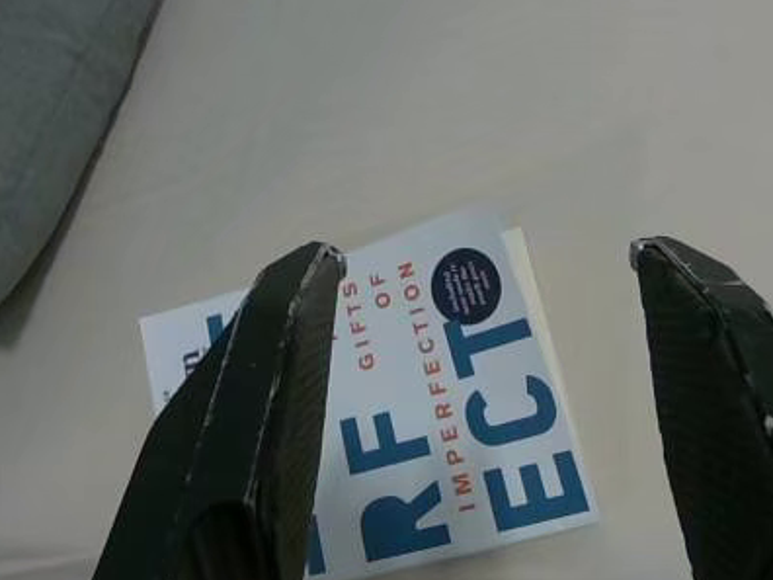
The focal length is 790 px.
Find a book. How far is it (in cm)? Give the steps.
Position in the image: (387, 391)
Opposite edges: (372, 245), (454, 555)
Span in the image = sqrt((454 - 372)^2 + (555 - 245)^2) = 321 px
Physical span: about 14.4 cm
Distance from the camera = focal length * physical span / span in the image = 790 * 14.4 / 321 = 35.4 cm
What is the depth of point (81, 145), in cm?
56.7
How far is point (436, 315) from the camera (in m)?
0.37
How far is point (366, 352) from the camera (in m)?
0.37
